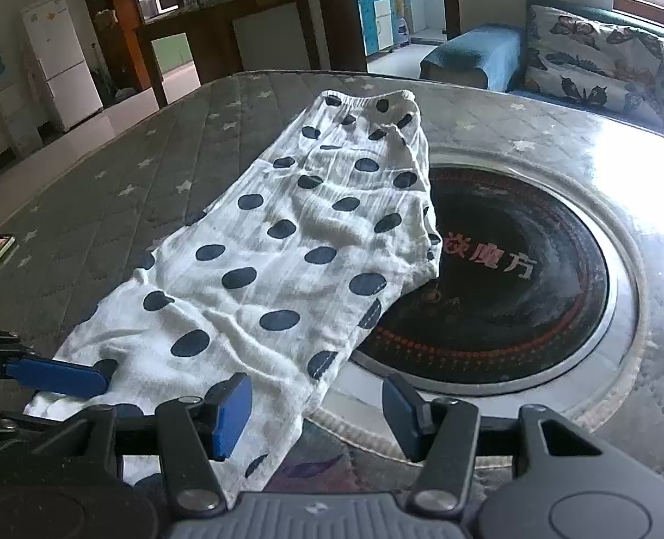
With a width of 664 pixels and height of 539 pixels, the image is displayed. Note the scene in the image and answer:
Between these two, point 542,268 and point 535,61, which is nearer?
point 542,268

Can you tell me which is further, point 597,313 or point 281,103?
point 281,103

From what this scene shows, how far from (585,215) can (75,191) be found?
59.9 centimetres

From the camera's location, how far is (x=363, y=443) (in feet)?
0.623

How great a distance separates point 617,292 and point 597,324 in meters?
0.039

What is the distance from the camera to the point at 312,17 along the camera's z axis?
2.222m

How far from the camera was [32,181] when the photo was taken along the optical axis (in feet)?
8.567

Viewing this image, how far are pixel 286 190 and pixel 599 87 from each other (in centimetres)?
152.9

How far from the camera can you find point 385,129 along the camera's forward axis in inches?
16.35

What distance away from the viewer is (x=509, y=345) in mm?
224

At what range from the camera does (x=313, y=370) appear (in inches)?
8.09

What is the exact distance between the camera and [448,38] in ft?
6.119

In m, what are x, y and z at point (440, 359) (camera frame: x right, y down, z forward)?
(0.063, 0.052, 0.225)

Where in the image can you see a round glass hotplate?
(507, 278)

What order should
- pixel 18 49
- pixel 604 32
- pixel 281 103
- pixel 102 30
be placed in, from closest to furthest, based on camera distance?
1. pixel 281 103
2. pixel 604 32
3. pixel 18 49
4. pixel 102 30

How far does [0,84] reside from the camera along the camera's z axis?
2671mm

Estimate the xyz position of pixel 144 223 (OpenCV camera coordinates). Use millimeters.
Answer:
(-184, -47, 369)

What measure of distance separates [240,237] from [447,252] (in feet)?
0.522
